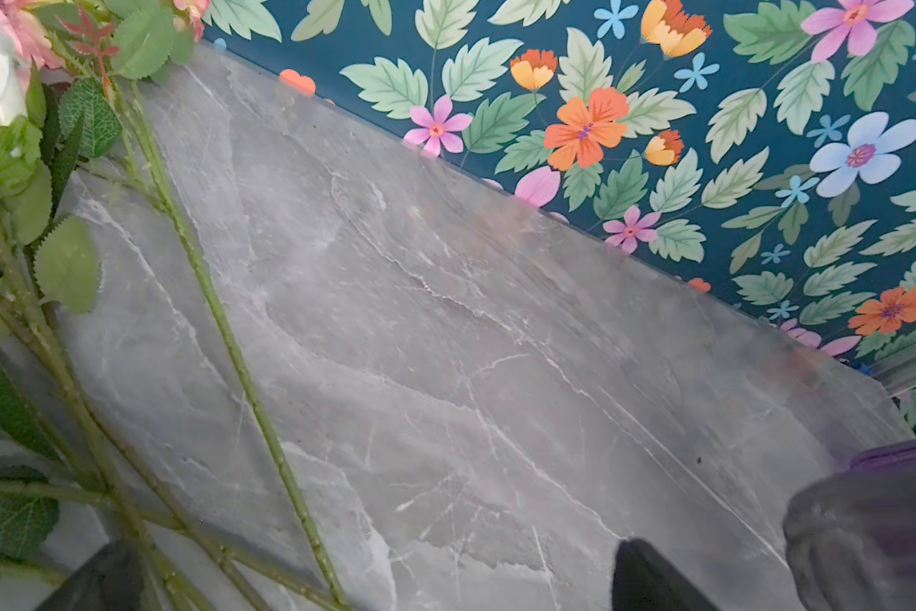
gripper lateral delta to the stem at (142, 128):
14 cm to the left
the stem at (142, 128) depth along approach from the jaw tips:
24 cm
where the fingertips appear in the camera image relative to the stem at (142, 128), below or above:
below
